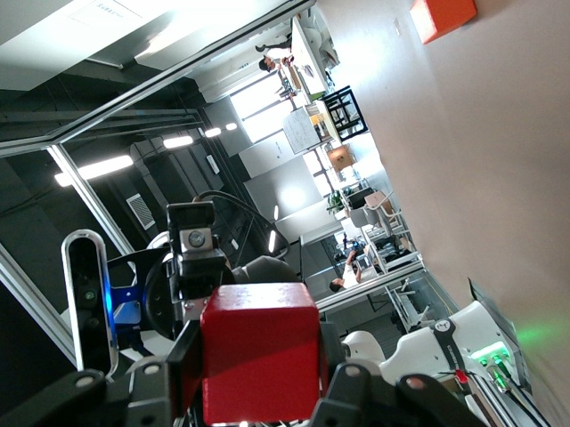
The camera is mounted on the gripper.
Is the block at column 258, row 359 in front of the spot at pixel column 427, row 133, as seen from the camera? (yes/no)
yes
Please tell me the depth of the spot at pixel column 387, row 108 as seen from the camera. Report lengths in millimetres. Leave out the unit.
963
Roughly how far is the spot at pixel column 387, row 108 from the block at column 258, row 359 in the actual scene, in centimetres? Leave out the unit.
94.1
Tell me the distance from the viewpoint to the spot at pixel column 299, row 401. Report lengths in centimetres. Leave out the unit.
14.6
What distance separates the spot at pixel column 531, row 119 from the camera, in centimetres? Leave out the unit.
38.4
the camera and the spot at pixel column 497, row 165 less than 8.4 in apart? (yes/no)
no
